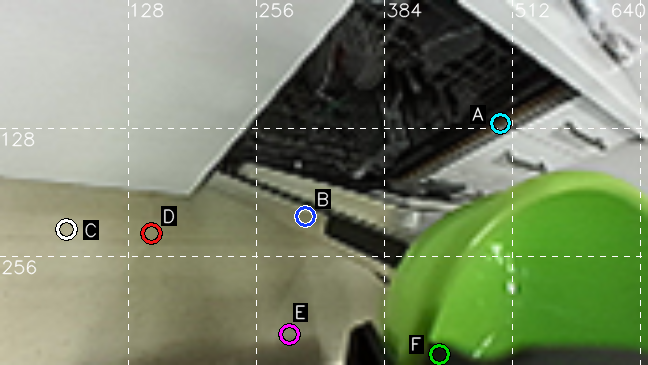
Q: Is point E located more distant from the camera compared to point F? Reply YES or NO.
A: YES.
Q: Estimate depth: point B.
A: Around 21.0 inches.
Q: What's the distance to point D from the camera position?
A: Around 37.8 inches.
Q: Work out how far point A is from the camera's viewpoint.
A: Around 37.3 inches.
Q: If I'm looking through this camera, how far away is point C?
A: Around 33.5 inches.
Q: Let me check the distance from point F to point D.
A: Around 37.4 inches.
